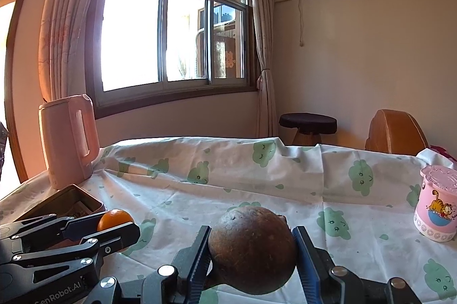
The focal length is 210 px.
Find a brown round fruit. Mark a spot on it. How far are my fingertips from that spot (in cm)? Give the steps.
Where the fingertips would meet: at (252, 234), depth ≈ 12.9 cm
Brown round fruit: at (253, 248), depth ≈ 8.7 cm
Ahead = object depth - fingertip depth = 8.7 - 12.9 = -4.2 cm
Right of the fingertips ≈ 0.0 cm
Down from the fingertips ≈ -0.5 cm
Straight-line distance = √(ahead² + right² + down²) = √((-4.2)² + 0.0² + (-0.5)²) = 4.2 cm
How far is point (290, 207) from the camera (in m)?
0.30
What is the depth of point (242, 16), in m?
1.77
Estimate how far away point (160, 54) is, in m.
1.22
